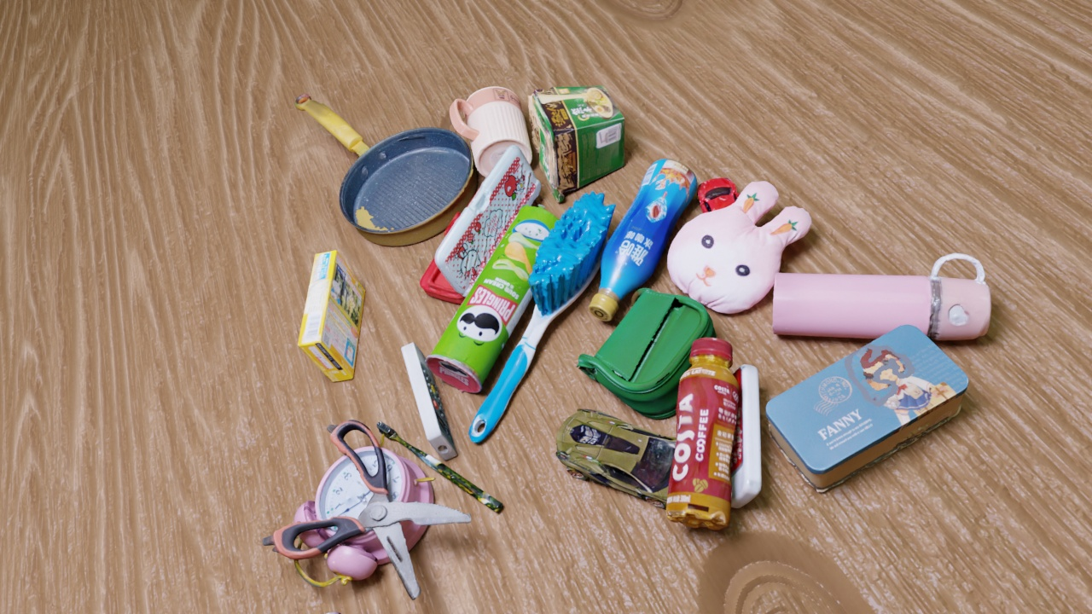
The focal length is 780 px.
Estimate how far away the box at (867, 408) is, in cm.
73.4
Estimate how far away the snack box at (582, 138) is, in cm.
102.3
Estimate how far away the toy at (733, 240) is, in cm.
87.0
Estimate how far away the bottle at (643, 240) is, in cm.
91.7
